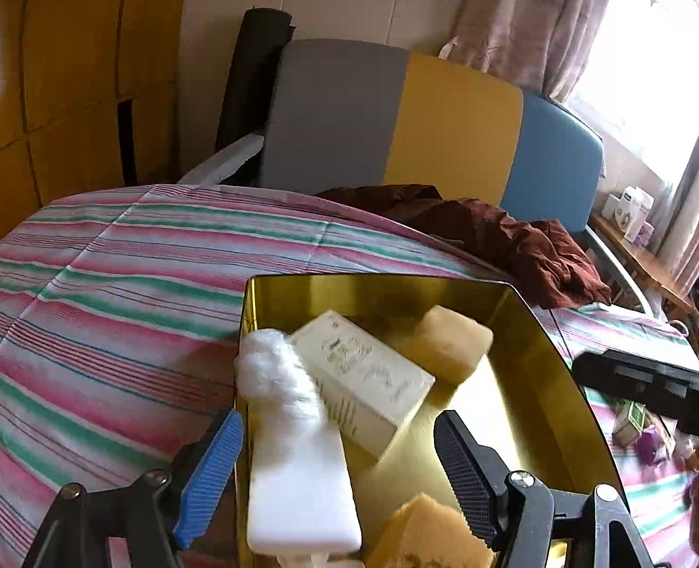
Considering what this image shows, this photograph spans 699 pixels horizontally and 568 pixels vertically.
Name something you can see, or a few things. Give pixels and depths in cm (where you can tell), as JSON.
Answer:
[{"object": "wooden wardrobe", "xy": [27, 93]}, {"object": "gold tin tray", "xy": [381, 282], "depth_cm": 29.8}, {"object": "white flat bottle", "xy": [299, 489], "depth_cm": 14.6}, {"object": "cream carton", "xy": [365, 373], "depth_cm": 20.1}, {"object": "crumpled maroon garment", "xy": [510, 238], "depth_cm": 41.1}, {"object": "cotton wad", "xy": [271, 369], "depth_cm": 18.6}]

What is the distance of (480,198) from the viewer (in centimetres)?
91.0

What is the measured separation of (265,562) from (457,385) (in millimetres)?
216

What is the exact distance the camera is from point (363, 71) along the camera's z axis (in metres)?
0.795

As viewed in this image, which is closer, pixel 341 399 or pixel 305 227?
pixel 341 399

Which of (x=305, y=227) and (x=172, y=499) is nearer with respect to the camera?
(x=172, y=499)

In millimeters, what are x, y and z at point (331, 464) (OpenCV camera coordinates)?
(-10, 104, 164)

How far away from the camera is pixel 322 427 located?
0.603 ft

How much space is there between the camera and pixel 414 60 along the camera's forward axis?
77.2cm

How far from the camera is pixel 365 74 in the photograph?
0.798m

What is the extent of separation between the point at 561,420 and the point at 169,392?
0.348m

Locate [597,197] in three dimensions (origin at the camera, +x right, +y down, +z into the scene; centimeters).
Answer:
(115.4, -45.3, 112.3)

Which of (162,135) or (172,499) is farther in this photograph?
(162,135)

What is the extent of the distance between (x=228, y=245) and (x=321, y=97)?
2.238 feet

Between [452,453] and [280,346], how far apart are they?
134 mm

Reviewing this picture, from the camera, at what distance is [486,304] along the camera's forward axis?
13.15 inches

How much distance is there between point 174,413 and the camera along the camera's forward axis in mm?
203

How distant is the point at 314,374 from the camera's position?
0.199m
